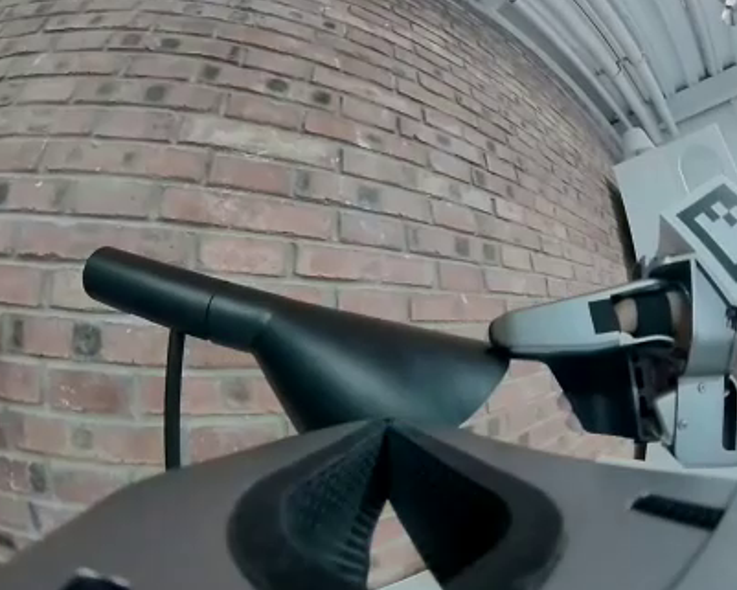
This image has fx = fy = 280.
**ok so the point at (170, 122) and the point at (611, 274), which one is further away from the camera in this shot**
The point at (611, 274)

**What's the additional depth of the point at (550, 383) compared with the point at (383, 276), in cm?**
16.6 cm

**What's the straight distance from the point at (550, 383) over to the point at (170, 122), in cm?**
90.5 cm

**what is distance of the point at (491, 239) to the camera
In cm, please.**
55.5 cm

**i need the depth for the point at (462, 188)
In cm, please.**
53.8 cm

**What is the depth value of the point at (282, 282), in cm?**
35.6 cm

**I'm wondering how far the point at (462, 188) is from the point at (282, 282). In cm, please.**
41.3 cm

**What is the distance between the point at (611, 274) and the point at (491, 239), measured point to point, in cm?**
79.1 cm

